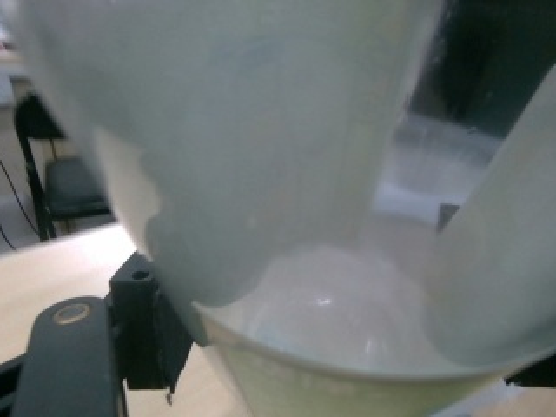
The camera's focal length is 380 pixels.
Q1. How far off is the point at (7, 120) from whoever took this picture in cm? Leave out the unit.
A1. 132.2

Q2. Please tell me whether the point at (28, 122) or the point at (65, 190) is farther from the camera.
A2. point at (65, 190)

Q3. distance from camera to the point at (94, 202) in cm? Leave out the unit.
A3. 113.0

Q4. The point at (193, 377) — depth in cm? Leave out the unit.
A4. 36.6

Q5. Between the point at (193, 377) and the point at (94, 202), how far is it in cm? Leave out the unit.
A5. 90.9

